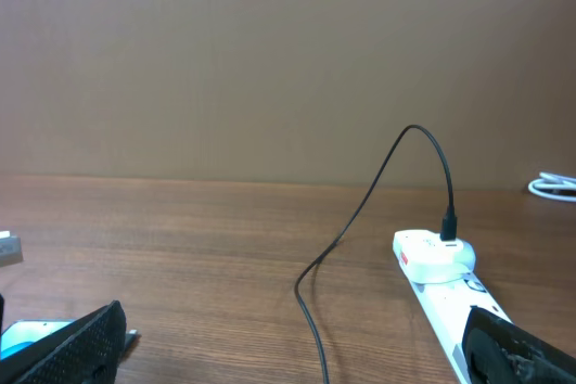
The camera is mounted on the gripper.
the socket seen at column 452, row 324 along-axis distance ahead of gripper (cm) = 15.6
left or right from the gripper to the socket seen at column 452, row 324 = right
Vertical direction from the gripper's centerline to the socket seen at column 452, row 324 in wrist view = down
